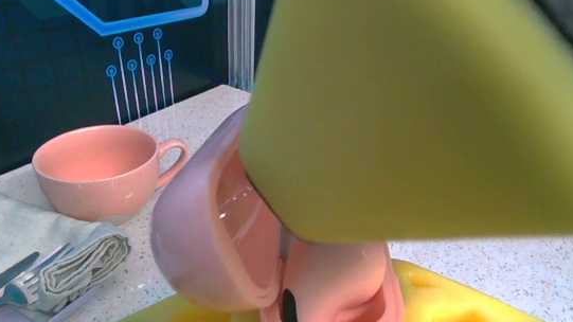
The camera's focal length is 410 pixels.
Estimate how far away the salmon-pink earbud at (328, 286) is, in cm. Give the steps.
Actual span ≈ 1.4 cm
Edge pixels: (283, 286), (379, 288)
Span in pixels = sqrt((379 - 283)^2 + (288 - 286)^2) = 96 px
Distance = focal length * actual span / span in pixels = 410 * 1.4 / 96 = 6.0 cm
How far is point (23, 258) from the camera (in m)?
0.370
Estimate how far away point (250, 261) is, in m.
0.056
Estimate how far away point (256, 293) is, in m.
0.053
